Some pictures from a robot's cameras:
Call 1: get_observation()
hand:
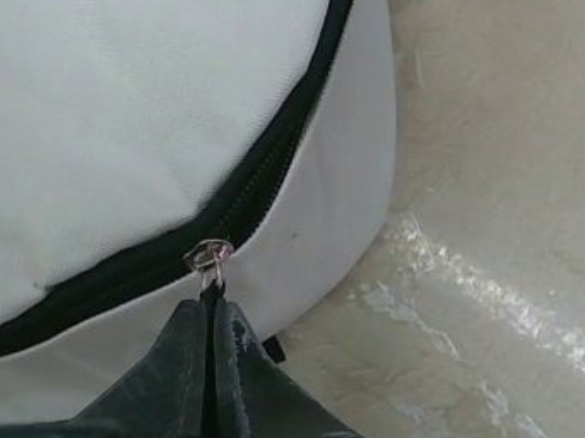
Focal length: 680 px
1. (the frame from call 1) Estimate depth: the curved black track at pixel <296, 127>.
15.9 cm.
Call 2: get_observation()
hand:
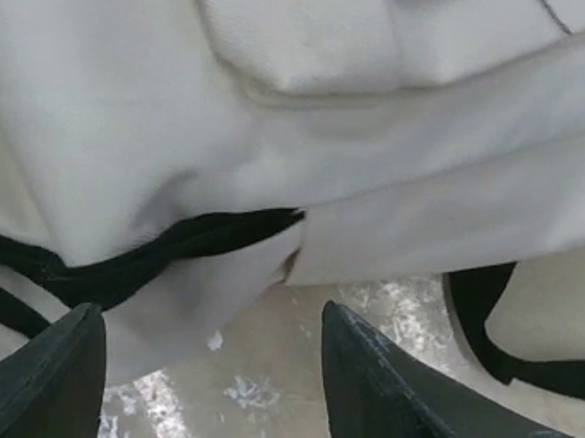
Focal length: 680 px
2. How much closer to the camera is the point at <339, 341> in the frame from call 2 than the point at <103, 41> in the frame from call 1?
3.4 cm.
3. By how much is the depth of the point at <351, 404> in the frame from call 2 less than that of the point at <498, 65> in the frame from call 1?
18.5 cm.
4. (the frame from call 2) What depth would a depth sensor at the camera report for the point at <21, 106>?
16.7 cm.
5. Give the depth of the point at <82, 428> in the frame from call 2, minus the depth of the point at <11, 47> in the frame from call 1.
-5.0 cm.
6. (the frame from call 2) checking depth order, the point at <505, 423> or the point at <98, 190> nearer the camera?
The point at <505, 423>.
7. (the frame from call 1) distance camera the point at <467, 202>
29.1 cm.
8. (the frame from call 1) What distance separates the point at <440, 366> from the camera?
28.0 cm.
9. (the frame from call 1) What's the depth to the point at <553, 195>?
28.7 cm.
